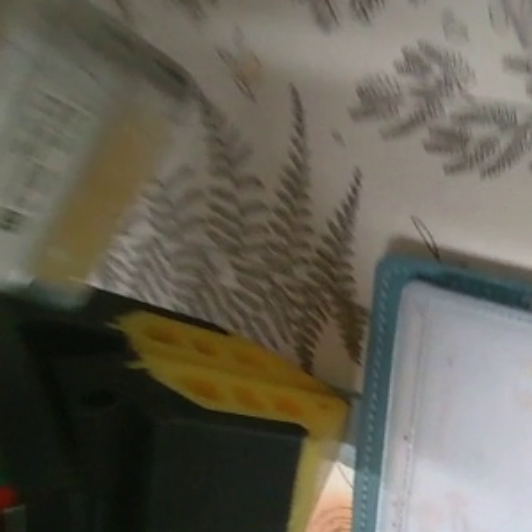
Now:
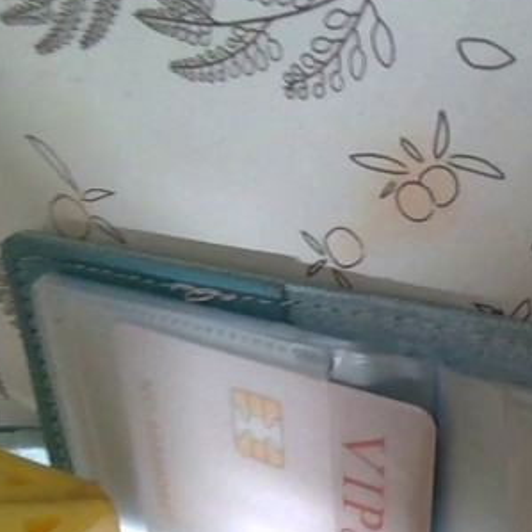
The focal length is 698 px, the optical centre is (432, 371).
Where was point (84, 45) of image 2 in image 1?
[482, 175]
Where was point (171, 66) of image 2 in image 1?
out of view
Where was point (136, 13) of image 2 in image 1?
[530, 166]
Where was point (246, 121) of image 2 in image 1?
out of view
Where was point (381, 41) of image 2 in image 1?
out of view
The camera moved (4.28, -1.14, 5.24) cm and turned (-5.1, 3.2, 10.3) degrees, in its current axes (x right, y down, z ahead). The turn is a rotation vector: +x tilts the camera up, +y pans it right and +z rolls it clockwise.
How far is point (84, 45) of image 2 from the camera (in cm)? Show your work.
In image 1: (482, 175)
Lens distortion: small
Without the rotation = (482, 175) rotated by (5.1, -3.2, -10.3) degrees = (401, 104)
Parallax in x = 401 − 84 = 317 px
Pixels from centre = 401 − 432 = -31 px
Depth = (focal length × move right − pixels from centre × move ahead) / parallax = (698 × 4.28 − (-31) × 5.24) / 317 = (2987.44 − (-162.44)) / 317 = 3149.88 / 317 = 9.9 cm
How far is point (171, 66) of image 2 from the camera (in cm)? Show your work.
In image 1: out of view, so can't triangulate
Estimated depth ≈ 9.3 cm
